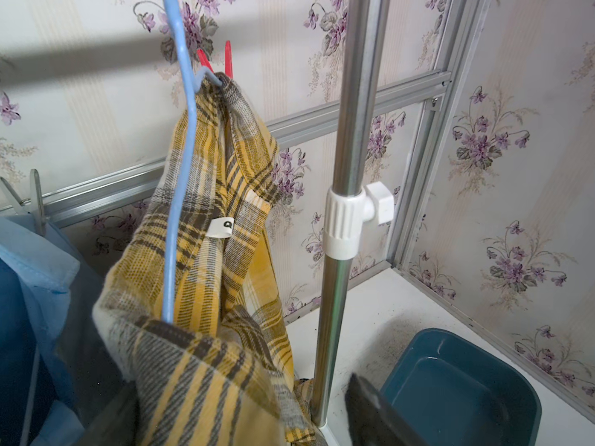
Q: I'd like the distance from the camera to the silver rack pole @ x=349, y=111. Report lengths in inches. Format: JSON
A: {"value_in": 7}
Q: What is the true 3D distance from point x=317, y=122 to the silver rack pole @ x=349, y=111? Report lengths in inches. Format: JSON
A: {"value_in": 10}
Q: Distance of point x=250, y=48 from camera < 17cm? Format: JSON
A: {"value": false}
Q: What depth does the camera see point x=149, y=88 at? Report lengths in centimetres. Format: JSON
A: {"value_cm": 30}
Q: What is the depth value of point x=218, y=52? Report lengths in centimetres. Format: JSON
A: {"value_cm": 33}
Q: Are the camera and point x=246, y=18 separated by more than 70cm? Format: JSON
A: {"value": false}
